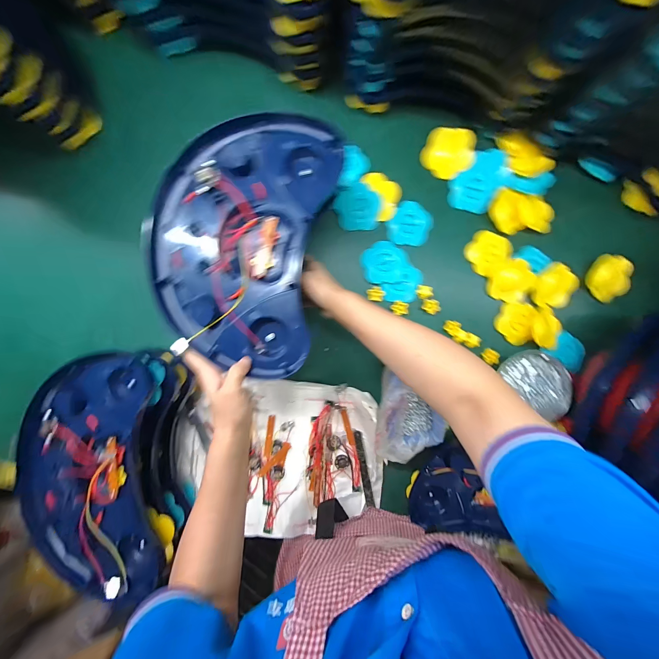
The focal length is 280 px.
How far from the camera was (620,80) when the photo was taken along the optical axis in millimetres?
359

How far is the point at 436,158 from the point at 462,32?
0.516 feet

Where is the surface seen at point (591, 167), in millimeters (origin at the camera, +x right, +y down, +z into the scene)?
(486, -300, 514)

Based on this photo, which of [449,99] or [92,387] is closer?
[92,387]

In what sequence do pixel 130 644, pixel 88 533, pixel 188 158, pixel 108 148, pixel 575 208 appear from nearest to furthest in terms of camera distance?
pixel 130 644 < pixel 188 158 < pixel 88 533 < pixel 108 148 < pixel 575 208

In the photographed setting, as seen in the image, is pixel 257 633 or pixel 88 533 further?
pixel 88 533

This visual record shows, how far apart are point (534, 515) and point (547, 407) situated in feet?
1.360

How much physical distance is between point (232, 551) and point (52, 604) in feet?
4.501

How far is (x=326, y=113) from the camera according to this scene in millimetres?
531

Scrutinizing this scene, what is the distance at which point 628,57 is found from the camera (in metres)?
0.334

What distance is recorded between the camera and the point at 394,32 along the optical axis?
0.384 m

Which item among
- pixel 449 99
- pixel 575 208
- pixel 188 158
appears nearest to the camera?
pixel 188 158

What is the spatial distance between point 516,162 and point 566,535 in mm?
585

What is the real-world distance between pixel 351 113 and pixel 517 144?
0.303m

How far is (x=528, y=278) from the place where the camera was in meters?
0.523

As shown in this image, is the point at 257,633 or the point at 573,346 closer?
the point at 257,633

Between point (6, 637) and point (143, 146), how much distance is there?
1.625m

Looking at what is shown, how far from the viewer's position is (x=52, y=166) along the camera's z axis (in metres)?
0.519

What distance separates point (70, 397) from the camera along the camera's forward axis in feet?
1.359

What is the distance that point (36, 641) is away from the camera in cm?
98.7

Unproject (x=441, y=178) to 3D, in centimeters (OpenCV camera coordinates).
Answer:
(20.7, -28.0, 51.6)

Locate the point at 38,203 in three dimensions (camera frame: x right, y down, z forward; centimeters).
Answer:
(-56.9, -24.6, 54.2)

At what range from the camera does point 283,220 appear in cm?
37.2
